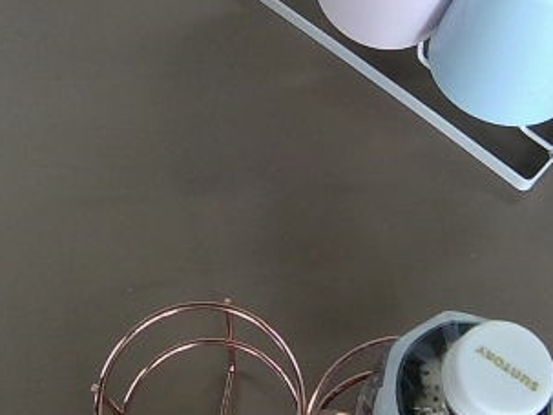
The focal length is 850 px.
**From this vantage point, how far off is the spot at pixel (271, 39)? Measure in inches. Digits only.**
21.2

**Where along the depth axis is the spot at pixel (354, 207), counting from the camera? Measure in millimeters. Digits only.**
498

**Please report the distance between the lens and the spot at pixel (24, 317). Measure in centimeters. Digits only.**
49.0

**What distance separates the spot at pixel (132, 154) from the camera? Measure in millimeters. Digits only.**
519

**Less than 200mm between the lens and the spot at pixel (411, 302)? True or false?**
false

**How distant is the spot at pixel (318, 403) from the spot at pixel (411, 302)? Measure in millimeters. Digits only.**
76

